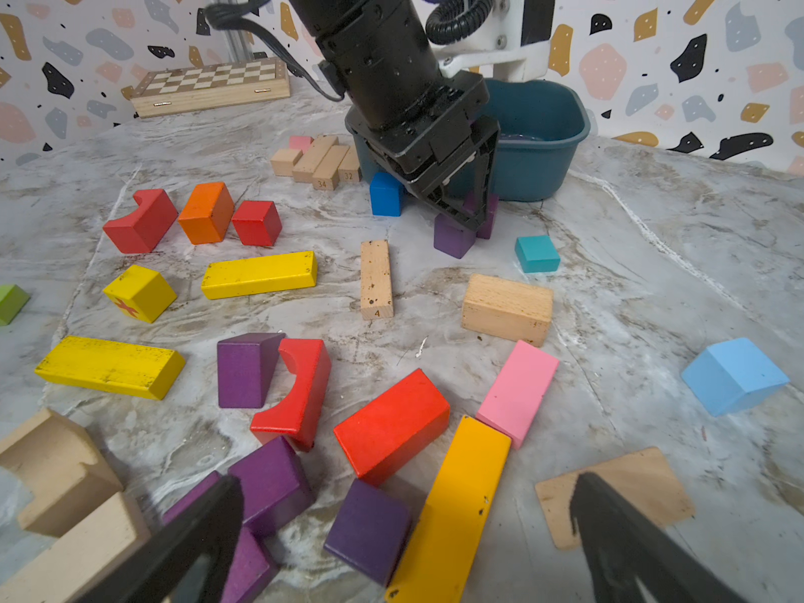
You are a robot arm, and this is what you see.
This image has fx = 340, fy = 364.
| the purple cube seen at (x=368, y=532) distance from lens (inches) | 5.9 |
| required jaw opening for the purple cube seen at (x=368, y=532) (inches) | 1.3 |
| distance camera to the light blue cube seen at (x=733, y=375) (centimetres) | 19.1 |
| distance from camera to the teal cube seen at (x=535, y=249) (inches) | 11.3 |
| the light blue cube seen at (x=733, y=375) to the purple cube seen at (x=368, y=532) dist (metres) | 0.213 |
